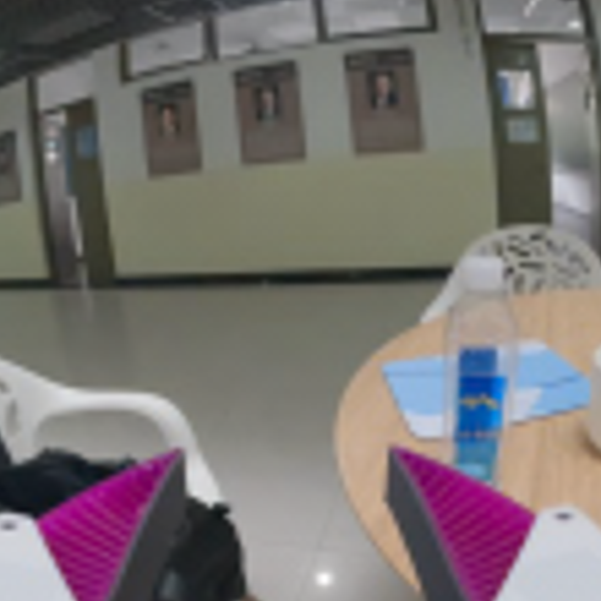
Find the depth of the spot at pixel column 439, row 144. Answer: About 3677 millimetres
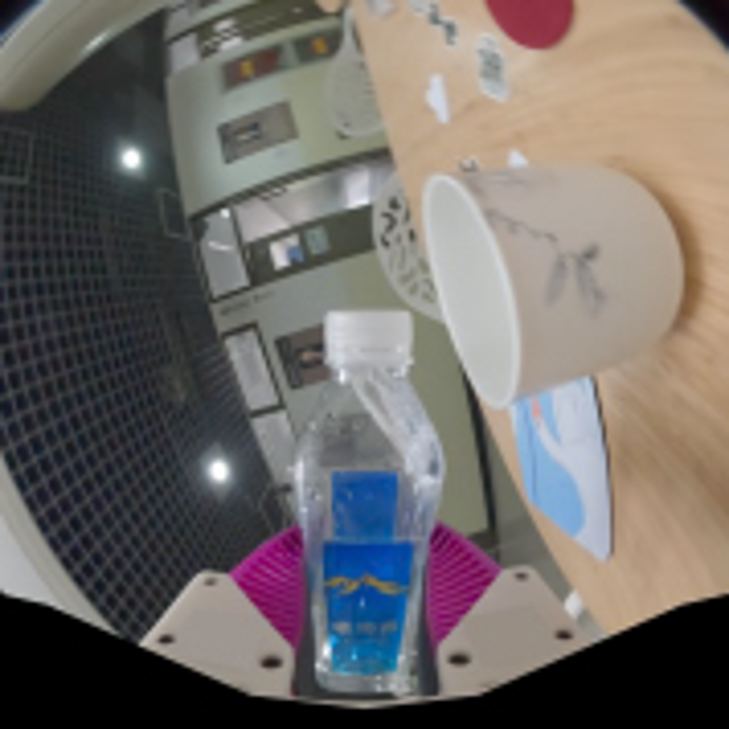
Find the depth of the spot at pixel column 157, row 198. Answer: About 2841 millimetres
